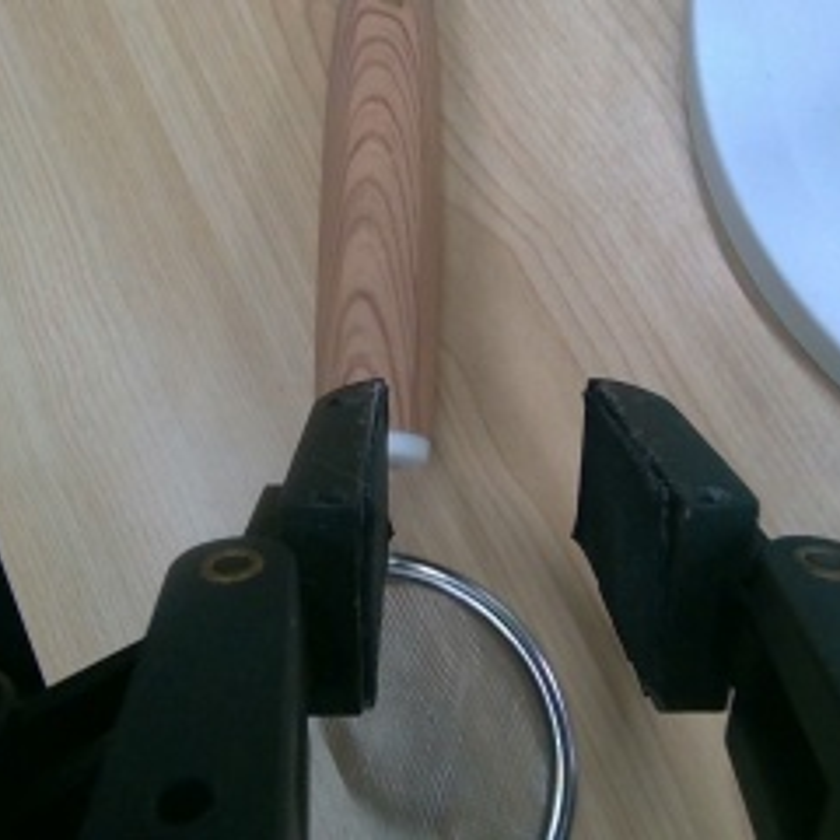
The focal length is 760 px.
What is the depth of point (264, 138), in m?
0.17
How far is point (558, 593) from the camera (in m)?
0.15
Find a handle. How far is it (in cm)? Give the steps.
Pixel: (383, 211)
Endpoints: (318, 215), (440, 219)
Size in the image = sqrt((440 - 318)^2 + (219 - 215)^2) = 122 px
Actual size: about 2.3 cm
Distance from the camera = focal length * actual size / size in the image = 760 * 2.3 / 122 = 14.3 cm
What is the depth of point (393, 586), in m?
0.16
